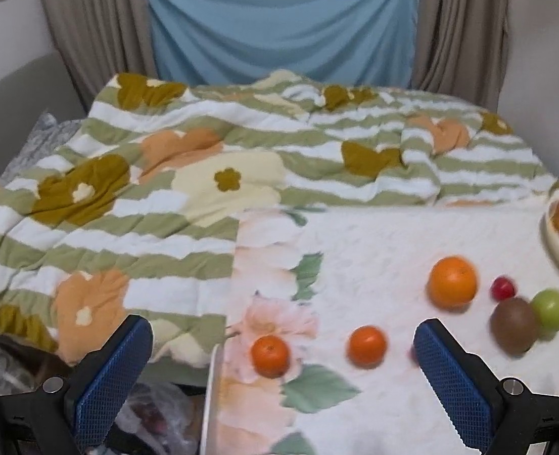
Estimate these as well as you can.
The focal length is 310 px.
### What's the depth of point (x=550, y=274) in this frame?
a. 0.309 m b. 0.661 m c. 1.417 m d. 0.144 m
a

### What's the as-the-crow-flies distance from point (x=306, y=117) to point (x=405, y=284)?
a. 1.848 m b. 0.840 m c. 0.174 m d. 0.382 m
b

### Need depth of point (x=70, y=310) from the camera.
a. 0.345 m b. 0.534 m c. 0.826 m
b

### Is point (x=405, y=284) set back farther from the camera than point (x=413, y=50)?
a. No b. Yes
a

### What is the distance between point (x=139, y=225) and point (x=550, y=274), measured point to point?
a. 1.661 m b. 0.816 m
b

